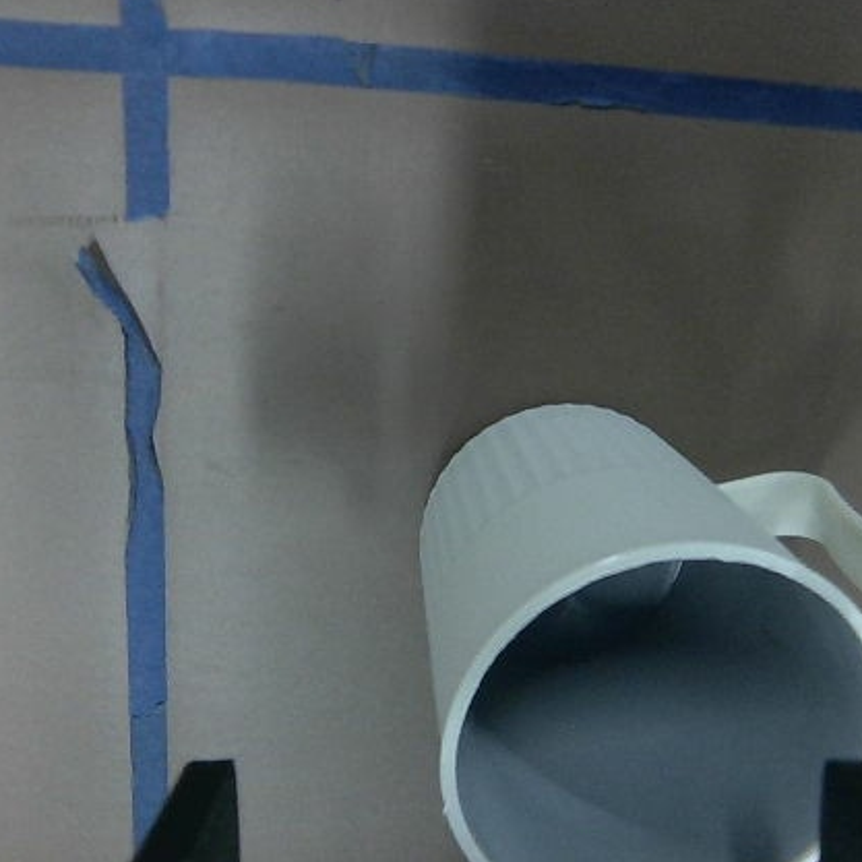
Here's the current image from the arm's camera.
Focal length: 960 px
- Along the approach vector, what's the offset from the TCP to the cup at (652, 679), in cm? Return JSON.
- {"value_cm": 8.2}
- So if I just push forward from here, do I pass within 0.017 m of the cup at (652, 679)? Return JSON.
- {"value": false}
